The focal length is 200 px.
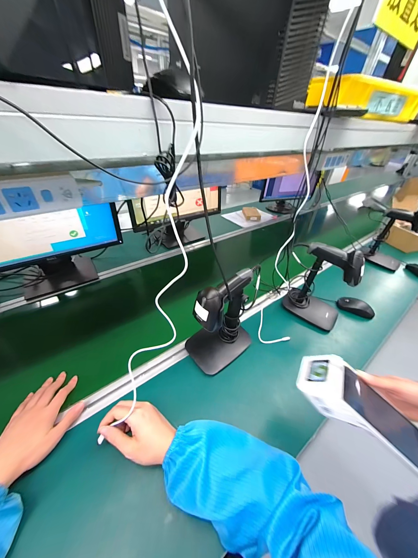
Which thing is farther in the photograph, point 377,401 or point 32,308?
point 32,308

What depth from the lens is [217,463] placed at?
0.332 meters

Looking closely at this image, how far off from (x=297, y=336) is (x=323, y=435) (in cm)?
73.6

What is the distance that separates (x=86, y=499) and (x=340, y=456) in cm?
106.3

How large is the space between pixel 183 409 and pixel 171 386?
0.181 feet

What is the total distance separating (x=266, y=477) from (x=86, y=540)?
0.297 meters

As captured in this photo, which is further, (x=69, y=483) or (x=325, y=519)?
(x=69, y=483)

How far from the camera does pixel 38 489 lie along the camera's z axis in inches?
13.28

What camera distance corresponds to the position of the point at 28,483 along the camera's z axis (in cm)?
33.8

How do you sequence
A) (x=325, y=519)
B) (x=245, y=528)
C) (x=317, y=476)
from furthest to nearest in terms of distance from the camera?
(x=317, y=476)
(x=245, y=528)
(x=325, y=519)

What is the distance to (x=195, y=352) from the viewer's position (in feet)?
1.710

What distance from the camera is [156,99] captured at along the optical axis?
236 millimetres

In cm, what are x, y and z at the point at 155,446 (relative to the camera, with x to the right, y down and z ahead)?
(-9.1, 28.5, 34.5)

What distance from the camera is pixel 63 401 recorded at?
429mm

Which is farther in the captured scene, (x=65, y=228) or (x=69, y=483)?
(x=65, y=228)

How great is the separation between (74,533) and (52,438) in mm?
142

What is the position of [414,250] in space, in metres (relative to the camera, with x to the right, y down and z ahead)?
(1.105, -0.150, 1.088)

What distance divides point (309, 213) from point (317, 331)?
1.266 metres

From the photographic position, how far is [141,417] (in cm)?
35.9

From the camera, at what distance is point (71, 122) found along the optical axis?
204 mm

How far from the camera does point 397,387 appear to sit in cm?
33.0

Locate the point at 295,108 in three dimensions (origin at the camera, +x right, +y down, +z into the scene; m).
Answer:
(0.174, -0.341, 0.405)

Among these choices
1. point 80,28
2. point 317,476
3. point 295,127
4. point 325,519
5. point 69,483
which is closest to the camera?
point 80,28
